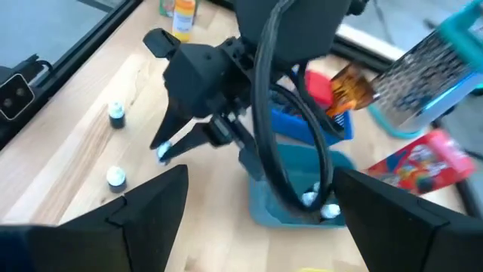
Moving the gripper 0.2m ahead, are its fingertips left short of the teal bin at pixel x=262, y=205?
no
Is the blue basket at pixel x=289, y=125 horizontally offset to the right of the gripper?
yes
If the gripper moves 0.1m forward, will its fingertips overshoot the blue basket at pixel x=289, y=125?
no
The teal bin at pixel x=262, y=205 remains still. In the picture, must the blue basket at pixel x=289, y=125 travel down or up to get to it?
down
